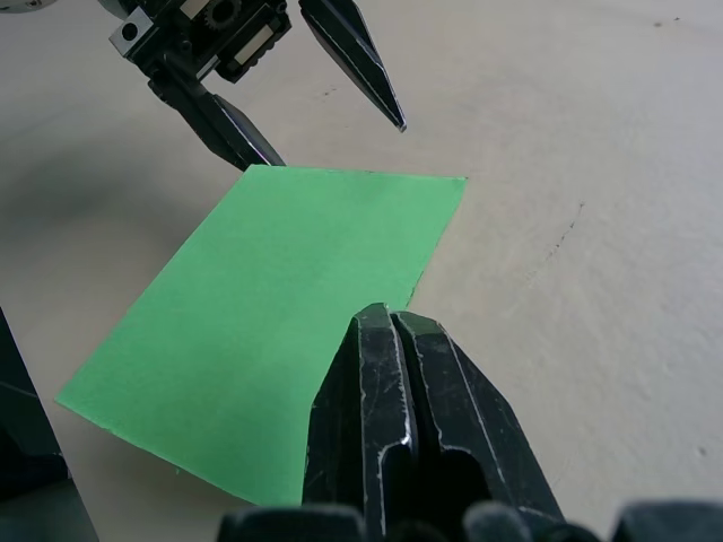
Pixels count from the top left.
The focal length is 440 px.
Give me the depth of the spot at (463, 409). Use centimetres. Roughly is fine. Just the number. 6
please estimate depth for the sheet seen at (284, 294)
Use centimetres. Roughly is fine. Just the number. 14
how far away is the sheet seen at (284, 294) from the spot at (665, 364)
Use centimetres. Roughly is fine. Just the number. 12
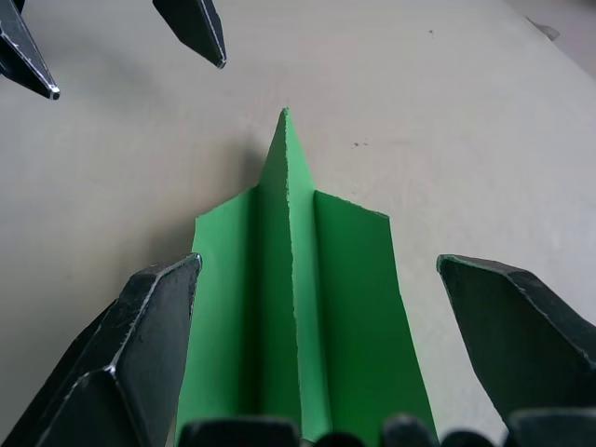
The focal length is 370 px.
Give me the depth of the paper airplane seen at (298, 280). Use centimetres. Roughly is fine. Just the number. 13
please estimate depth for the spot at (227, 289)
Use centimetres. Roughly is fine. Just the number. 14
how far away is the paper airplane seen at (298, 280) from the spot at (69, 295)
Use centimetres. Roughly is fine. Just the number. 9
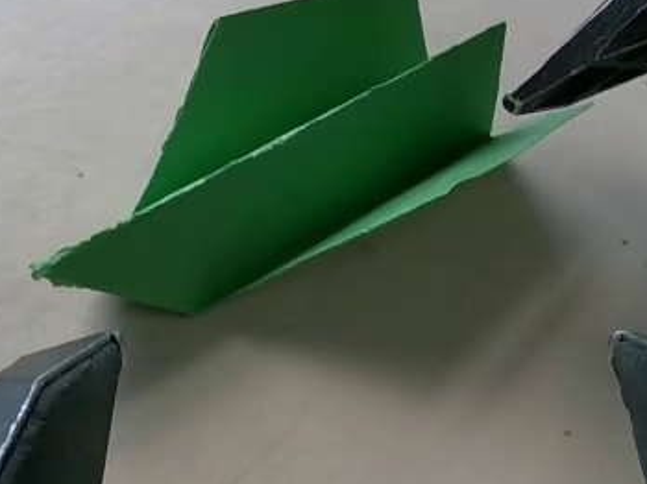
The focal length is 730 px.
Give me the depth of the spot at (248, 194). Use centimetres. Roughly is fine. Just the number. 16
please estimate depth for the paper airplane seen at (313, 176)
Use centimetres. Roughly is fine. Just the number. 17
how far away is the paper airplane seen at (313, 176) from the spot at (585, 335)
Use centimetres. Roughly is fine. Just the number. 8
